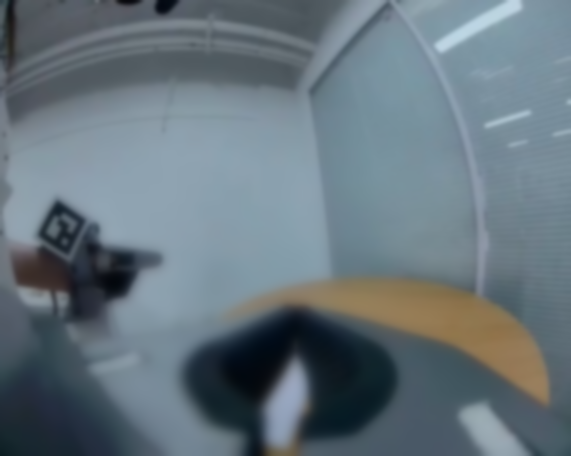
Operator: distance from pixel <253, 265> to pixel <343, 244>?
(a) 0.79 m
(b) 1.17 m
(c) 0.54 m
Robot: a
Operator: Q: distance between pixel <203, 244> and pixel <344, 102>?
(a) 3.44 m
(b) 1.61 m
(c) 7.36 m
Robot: b
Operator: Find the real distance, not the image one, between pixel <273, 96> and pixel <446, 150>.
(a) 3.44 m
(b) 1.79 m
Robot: b
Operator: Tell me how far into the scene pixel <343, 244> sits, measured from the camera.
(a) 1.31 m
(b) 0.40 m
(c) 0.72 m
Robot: a
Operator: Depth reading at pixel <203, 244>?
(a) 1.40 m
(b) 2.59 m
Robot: a
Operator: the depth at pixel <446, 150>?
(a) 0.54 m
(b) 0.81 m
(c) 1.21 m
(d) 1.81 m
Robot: a
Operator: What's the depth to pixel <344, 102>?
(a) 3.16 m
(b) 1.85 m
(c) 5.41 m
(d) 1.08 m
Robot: d
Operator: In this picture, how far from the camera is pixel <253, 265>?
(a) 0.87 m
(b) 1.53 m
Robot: b
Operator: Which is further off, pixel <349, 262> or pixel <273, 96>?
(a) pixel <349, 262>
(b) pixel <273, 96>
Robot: b
